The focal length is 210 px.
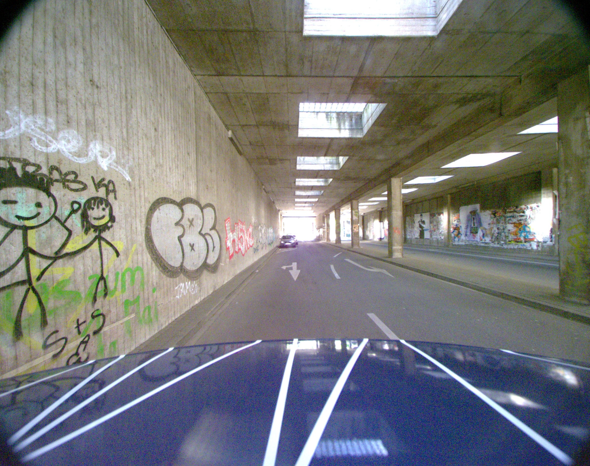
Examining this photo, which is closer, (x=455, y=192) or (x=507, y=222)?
(x=507, y=222)

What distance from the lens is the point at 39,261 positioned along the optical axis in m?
1.73

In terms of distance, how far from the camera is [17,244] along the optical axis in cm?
161

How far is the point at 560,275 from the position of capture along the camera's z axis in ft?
12.6

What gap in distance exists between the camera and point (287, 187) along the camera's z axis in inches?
582

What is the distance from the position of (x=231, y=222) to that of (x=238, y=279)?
2.03 m

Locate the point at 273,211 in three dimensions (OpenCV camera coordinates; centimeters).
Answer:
(-242, -261, 2259)

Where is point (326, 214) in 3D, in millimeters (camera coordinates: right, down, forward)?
(4691, -3146, 31527)

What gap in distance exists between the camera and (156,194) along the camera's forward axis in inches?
128

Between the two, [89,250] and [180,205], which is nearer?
[89,250]

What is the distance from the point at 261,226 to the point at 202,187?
8.91 metres

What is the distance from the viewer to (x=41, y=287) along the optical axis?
1.75m

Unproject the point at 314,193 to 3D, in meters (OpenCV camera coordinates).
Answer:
(1.69, -3.76, 18.60)

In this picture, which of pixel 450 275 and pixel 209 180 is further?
pixel 450 275

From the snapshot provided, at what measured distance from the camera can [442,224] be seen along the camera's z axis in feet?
61.3

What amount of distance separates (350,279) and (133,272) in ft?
20.2

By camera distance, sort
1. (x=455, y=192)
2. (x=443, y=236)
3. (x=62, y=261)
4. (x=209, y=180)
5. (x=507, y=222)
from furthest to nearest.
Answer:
1. (x=443, y=236)
2. (x=455, y=192)
3. (x=507, y=222)
4. (x=209, y=180)
5. (x=62, y=261)

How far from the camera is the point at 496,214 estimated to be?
13.6m

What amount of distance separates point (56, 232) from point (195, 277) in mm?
2734

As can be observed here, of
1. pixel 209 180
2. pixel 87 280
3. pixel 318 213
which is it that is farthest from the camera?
pixel 318 213

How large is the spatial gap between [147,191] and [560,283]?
24.0ft

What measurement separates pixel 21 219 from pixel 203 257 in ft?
10.7

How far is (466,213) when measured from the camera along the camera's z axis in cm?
1605
